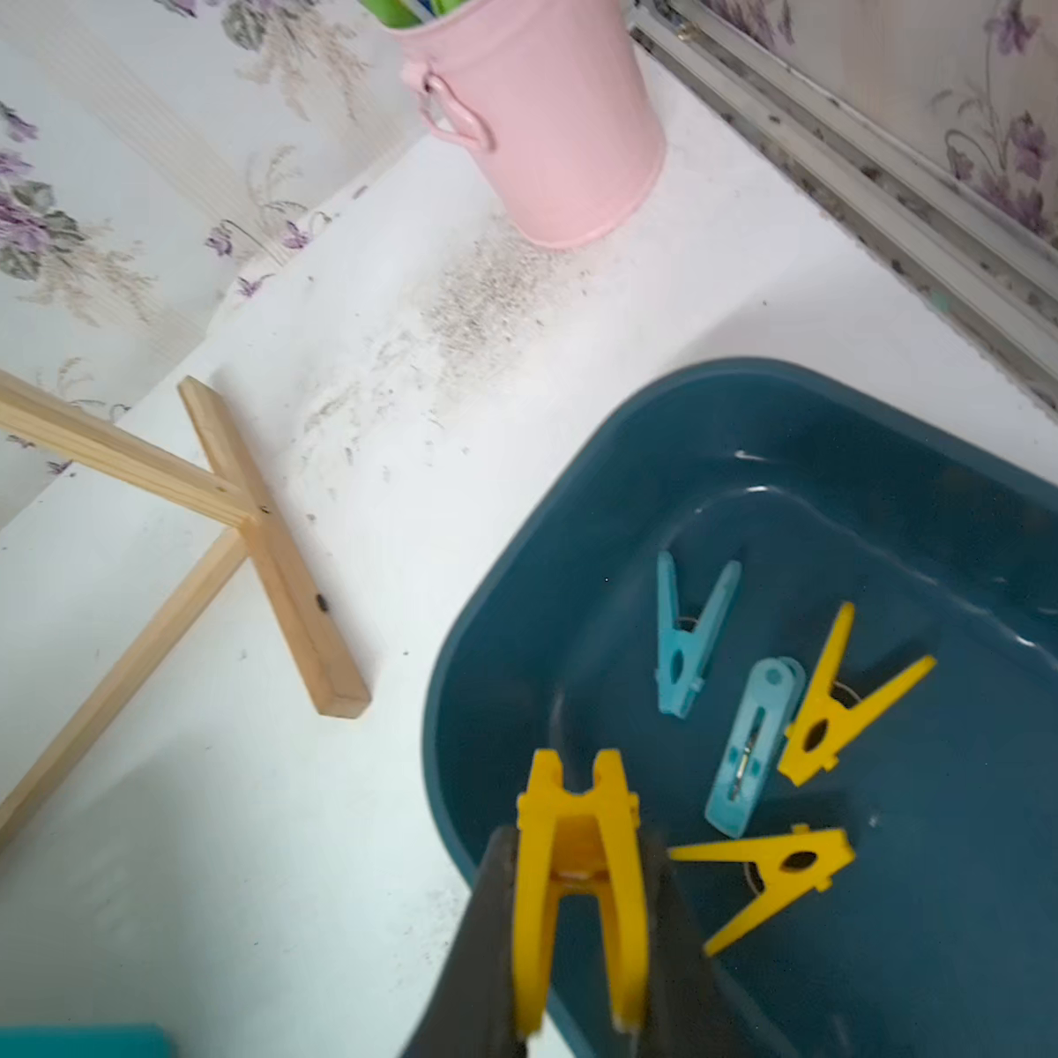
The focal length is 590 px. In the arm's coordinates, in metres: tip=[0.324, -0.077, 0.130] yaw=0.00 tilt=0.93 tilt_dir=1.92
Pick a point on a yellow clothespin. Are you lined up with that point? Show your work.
Yellow clothespin: at (798, 857)
Spot straight below the gripper: (582, 864)
Error right in the image ≈ 0.021 m
Error up in the image ≈ -0.007 m
Image right, in the arm's axes = (cos(yaw), sin(yaw)) = (cos(0.00), sin(0.00)) = (1.000, 0.000)
Image up, in the arm's axes = (-sin(yaw), cos(yaw)) = (0.000, 1.000)
Move = error right × image right + error up × image up = 0.021 × (1.000, 0.000) + (-0.007) × (0.000, 1.000) = (0.021, -0.007) m
Target = tip + move = (0.324, -0.077) + (0.021, -0.007) = (0.345, -0.084) m
Distance to move = √(0.021² + (-0.007)²) = 0.022 m
Lined up (within 0.02 m)? 0.022 ≥ 0.02, so no
